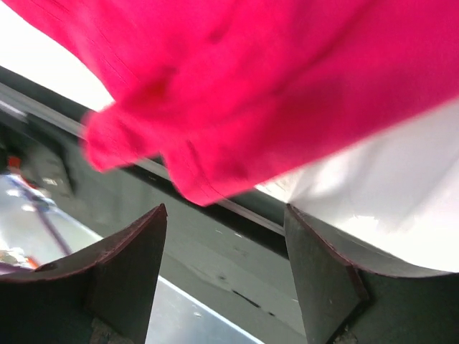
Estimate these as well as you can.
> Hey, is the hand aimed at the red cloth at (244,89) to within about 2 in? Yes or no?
No
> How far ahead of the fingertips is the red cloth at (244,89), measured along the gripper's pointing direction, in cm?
0.7 cm
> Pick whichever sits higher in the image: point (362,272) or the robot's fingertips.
The robot's fingertips
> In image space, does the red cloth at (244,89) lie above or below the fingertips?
Above
